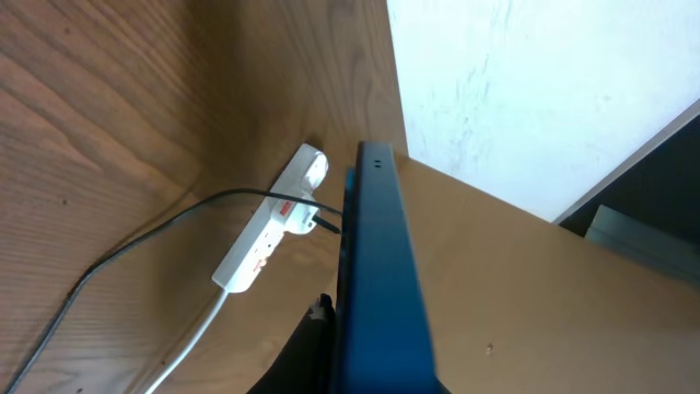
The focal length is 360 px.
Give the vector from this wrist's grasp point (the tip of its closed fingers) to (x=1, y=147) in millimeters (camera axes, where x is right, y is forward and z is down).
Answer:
(-195, 102, -62)

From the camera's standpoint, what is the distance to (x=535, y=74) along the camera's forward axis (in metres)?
0.436

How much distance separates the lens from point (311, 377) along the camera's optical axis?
2.47 inches

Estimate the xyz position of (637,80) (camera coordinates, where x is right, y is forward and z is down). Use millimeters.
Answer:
(296, 366, -122)

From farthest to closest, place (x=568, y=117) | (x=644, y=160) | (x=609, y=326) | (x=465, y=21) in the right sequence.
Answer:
(x=609, y=326) > (x=644, y=160) > (x=568, y=117) > (x=465, y=21)

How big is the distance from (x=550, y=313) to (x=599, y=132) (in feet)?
1.318

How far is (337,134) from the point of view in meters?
0.527

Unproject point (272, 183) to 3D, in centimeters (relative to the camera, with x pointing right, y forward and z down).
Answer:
(-10.0, 44.6, -1.8)

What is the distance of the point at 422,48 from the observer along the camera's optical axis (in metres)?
0.515

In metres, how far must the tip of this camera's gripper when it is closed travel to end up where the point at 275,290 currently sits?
0.547

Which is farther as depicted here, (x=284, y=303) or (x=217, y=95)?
(x=284, y=303)

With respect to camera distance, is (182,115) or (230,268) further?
(230,268)

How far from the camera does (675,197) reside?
1.918 ft

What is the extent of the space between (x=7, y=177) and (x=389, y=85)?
0.513 meters

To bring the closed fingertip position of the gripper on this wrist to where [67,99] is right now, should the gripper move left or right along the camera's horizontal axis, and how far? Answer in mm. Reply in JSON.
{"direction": "left", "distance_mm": 171}

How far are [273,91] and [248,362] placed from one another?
1.751ft

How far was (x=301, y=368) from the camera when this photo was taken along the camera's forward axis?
2.46 inches

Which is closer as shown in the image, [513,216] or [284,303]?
[284,303]

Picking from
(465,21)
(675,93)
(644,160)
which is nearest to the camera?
(675,93)

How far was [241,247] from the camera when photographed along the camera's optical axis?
1.406 ft

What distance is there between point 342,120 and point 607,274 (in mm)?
611

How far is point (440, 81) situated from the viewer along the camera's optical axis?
22.02 inches

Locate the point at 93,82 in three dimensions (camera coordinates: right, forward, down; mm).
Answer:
(-162, 220, -72)

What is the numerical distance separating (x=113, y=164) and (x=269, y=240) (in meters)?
0.221

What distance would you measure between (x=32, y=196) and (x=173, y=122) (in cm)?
10.3

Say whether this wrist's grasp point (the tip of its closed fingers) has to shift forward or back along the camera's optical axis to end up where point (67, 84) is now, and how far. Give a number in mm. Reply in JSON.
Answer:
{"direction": "forward", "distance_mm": 113}

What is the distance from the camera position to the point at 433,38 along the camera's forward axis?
48.4 centimetres
